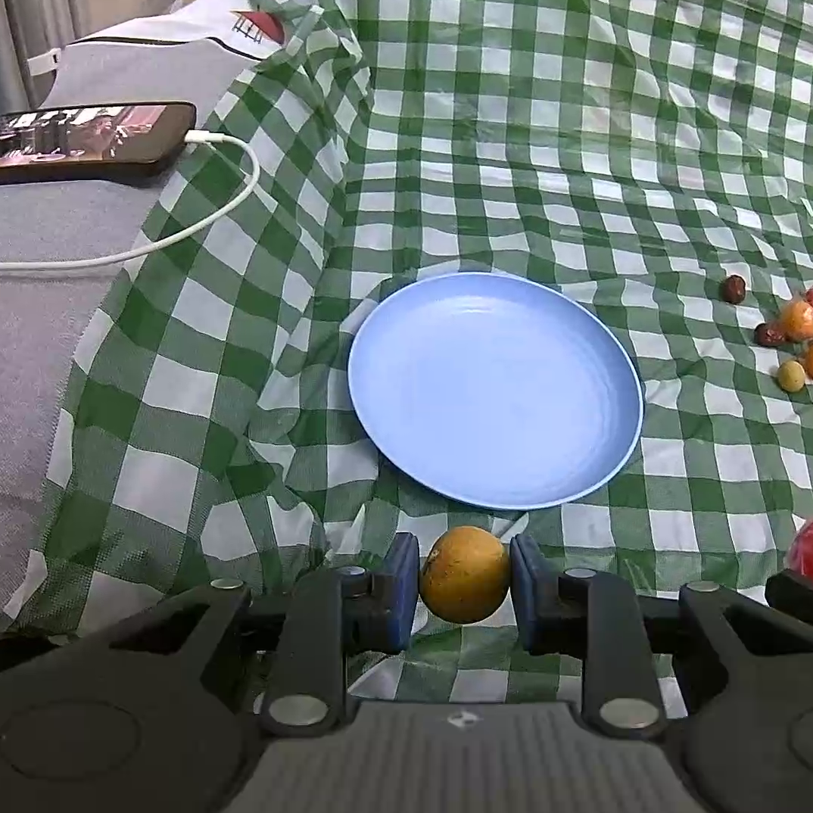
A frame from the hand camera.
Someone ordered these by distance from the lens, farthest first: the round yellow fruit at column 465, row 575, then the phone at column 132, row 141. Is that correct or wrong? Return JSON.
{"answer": "wrong"}
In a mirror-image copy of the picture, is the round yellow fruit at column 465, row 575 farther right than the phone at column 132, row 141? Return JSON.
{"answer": "no"}
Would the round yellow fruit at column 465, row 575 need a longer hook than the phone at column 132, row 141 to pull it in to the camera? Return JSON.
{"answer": "no"}
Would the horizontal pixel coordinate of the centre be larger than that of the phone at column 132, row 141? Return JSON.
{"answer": "yes"}
